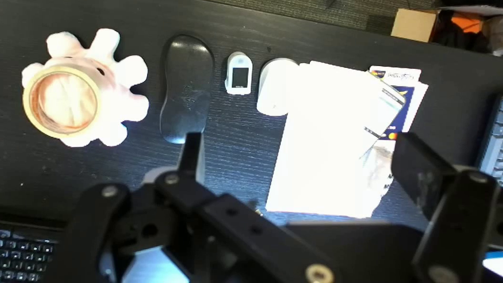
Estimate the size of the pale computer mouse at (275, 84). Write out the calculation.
Actual span ~ 9.7 cm
Edge pixels: (269, 115), (282, 58)
Span in pixels = sqrt((282 - 269)**2 + (115 - 58)**2) = 58 px
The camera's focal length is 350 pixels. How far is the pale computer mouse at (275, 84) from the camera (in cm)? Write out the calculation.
Distance = focal length * actual span / span in pixels = 350 * 9.7 / 58 = 58.5 cm
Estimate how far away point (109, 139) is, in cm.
54.6
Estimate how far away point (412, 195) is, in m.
0.145
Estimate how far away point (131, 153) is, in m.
0.582
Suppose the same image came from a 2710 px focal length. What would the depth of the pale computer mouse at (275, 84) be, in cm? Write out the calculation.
Distance = focal length * actual span / span in pixels = 2710 * 9.7 / 58 = 453.2 cm
